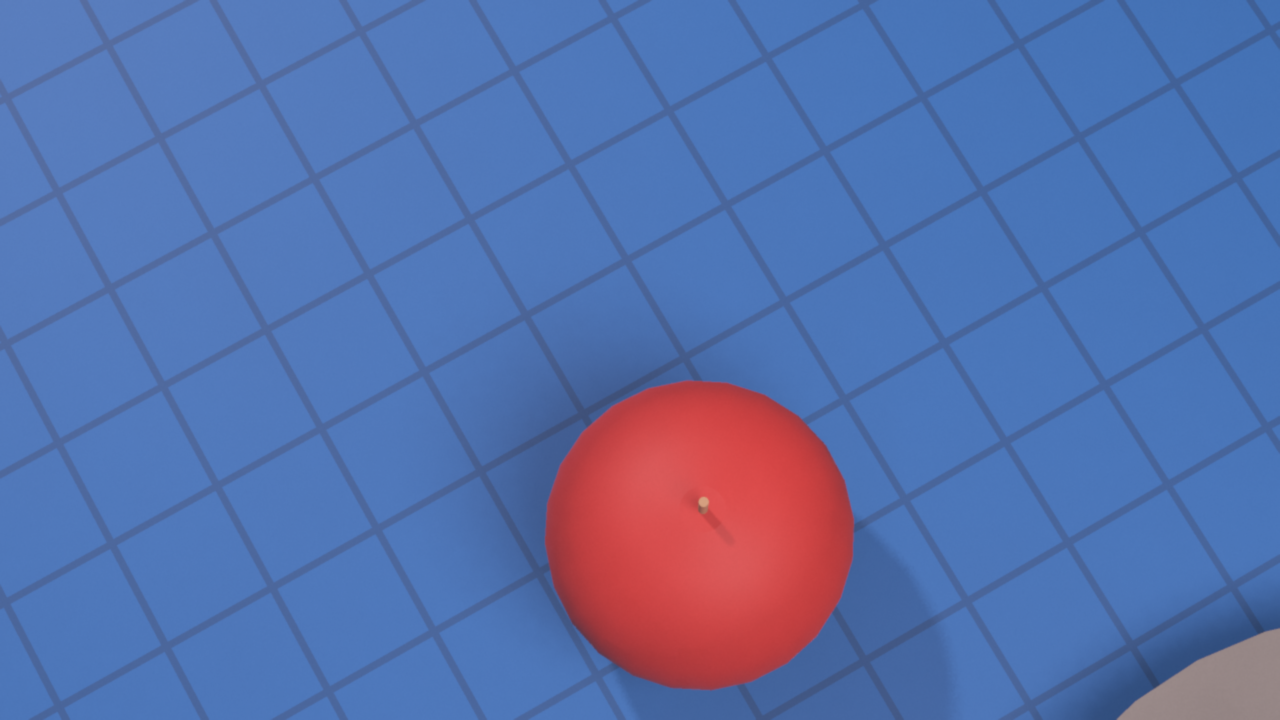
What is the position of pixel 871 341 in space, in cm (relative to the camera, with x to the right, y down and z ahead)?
(6.6, -0.5, 71.8)

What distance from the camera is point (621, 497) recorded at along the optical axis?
63.5 cm

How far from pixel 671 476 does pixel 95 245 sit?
199 mm

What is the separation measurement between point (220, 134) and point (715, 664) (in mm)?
222

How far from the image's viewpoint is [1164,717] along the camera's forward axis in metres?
0.671

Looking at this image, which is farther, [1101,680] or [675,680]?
[1101,680]

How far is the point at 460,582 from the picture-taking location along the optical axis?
27.64 inches

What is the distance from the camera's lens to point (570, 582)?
647mm

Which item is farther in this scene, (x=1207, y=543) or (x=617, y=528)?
(x=1207, y=543)

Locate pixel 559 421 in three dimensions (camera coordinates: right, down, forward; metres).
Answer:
(-0.023, 0.018, 0.713)

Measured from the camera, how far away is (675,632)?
634mm

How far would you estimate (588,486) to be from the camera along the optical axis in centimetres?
64.3

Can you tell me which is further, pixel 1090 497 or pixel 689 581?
pixel 1090 497

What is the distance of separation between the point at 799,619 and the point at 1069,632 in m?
0.098

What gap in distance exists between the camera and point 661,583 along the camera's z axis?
630 millimetres

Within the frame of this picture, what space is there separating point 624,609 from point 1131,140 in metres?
0.218

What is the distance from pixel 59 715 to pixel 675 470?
0.633 ft

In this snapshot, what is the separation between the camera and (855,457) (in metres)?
0.710

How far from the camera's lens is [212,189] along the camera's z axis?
0.729 metres

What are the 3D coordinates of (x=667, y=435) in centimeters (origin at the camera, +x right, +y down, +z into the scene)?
(0.7, 1.9, 64.0)

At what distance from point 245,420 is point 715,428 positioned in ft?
0.493
